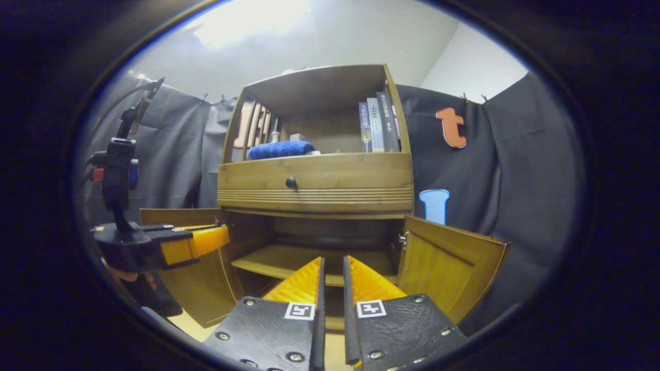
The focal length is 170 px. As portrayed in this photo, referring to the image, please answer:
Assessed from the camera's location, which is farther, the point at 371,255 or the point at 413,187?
the point at 371,255

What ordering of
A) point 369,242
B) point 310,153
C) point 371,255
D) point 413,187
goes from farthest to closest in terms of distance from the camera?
point 369,242 > point 371,255 > point 310,153 > point 413,187

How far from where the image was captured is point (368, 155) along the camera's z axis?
1.090ft

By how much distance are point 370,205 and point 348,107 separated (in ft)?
2.093

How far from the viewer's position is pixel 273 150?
39.1 centimetres

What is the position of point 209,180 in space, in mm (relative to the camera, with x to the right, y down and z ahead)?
(-602, -50, 659)

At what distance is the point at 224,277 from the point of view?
1.189 ft

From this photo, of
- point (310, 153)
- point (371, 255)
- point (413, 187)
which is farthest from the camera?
point (371, 255)

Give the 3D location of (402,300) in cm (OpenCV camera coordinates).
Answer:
(3.8, 6.6, 6.2)

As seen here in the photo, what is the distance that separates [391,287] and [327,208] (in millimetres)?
255

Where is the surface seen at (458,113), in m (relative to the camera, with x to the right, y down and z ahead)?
(0.734, -0.499, 0.641)

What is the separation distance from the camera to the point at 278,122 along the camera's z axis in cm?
79.7

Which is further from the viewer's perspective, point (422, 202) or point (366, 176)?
point (422, 202)

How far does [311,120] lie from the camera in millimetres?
777

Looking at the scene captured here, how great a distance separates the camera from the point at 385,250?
579 mm

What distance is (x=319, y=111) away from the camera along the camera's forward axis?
29.76 inches

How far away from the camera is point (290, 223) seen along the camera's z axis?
698 millimetres

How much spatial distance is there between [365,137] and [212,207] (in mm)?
753

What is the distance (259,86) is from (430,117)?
850 mm

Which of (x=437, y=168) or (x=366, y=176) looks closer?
(x=366, y=176)

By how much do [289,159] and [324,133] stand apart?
0.456m

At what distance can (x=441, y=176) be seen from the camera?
64.3 centimetres

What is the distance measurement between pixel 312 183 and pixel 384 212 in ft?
0.533
